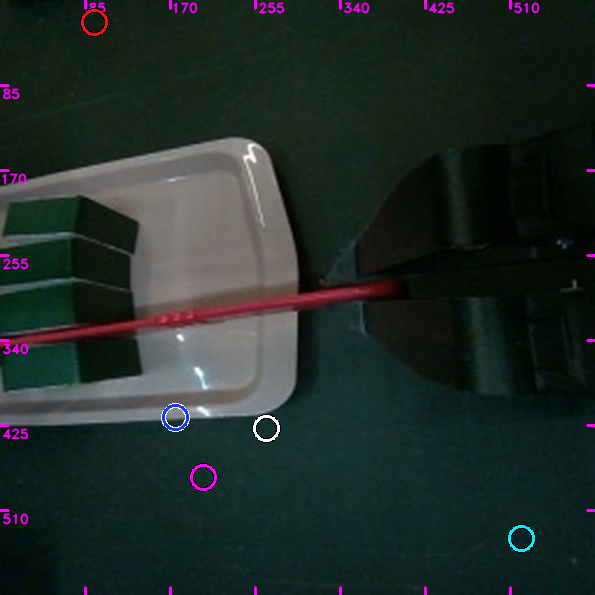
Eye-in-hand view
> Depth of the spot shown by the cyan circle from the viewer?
157 millimeters
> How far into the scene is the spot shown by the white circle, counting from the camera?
187 millimeters
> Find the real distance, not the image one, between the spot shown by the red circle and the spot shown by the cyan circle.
361 millimeters
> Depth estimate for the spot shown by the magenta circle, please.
190 millimeters
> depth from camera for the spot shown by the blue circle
193 millimeters
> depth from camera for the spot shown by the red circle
253 millimeters
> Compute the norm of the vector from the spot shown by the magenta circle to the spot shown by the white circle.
37 millimeters
